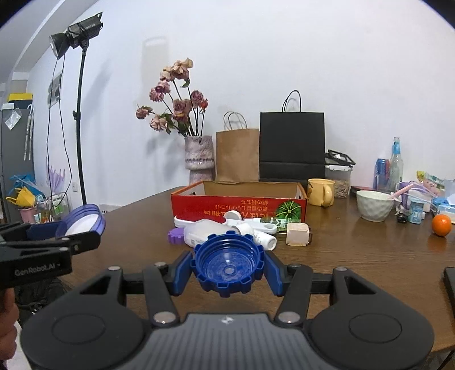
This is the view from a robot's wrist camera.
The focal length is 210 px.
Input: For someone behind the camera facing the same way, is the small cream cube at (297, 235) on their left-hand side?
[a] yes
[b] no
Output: b
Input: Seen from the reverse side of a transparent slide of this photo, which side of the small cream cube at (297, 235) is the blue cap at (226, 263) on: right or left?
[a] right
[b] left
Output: a
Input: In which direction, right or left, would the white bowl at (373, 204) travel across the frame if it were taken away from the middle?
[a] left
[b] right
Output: b
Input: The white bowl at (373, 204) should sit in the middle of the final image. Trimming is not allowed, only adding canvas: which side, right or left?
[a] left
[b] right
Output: b
